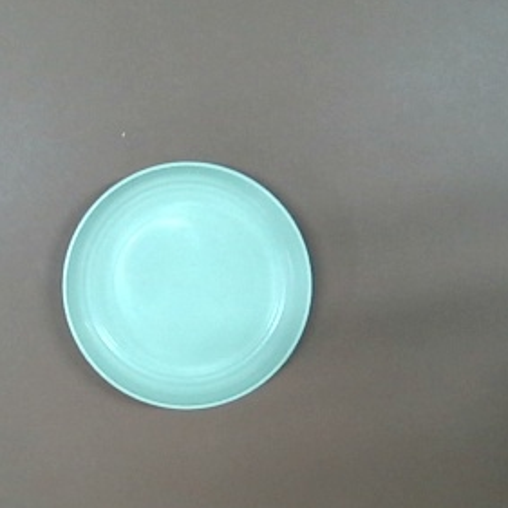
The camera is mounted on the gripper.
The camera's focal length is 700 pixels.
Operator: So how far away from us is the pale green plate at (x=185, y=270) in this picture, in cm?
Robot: 54.1cm.
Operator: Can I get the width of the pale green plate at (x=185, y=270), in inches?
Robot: 7.4in.
